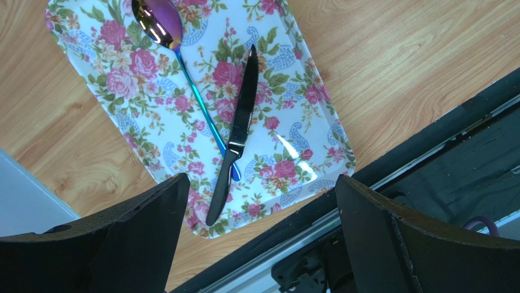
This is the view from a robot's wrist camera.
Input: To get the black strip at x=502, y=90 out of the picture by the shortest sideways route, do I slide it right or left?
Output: right
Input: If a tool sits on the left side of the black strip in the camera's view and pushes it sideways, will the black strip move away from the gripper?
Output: yes
